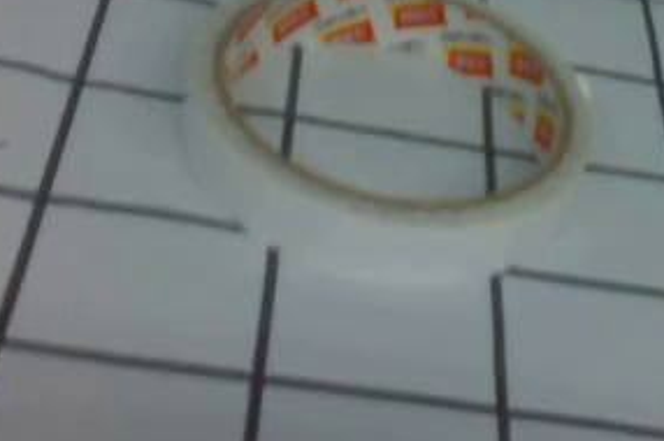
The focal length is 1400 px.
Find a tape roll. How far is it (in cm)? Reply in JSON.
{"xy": [344, 230], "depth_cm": 28.4}
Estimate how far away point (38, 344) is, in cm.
25.7
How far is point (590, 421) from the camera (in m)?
0.278
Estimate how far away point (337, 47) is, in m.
0.347
